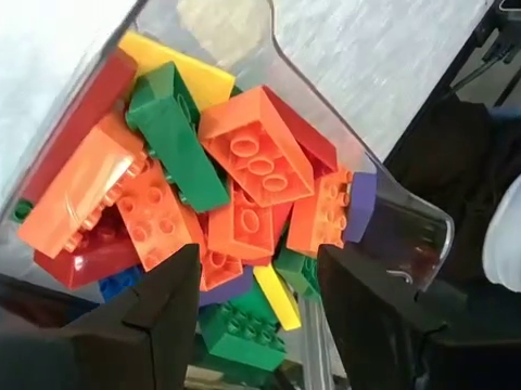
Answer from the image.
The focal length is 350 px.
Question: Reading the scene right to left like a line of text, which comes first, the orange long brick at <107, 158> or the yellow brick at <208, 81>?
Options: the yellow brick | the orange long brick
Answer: the yellow brick

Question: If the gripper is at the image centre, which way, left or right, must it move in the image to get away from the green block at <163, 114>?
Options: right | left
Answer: right

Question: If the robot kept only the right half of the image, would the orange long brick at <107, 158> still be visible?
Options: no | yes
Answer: no

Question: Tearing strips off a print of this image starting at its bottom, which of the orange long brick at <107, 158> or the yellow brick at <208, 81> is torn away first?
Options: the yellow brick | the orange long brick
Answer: the orange long brick

